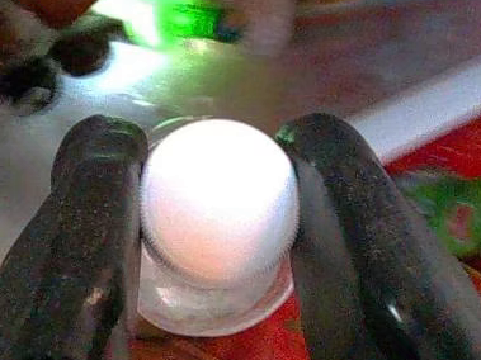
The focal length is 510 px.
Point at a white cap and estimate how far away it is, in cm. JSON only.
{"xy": [218, 181], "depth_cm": 8.2}
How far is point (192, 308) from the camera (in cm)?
9.7
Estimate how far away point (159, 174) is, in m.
0.084
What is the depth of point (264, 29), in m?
0.430
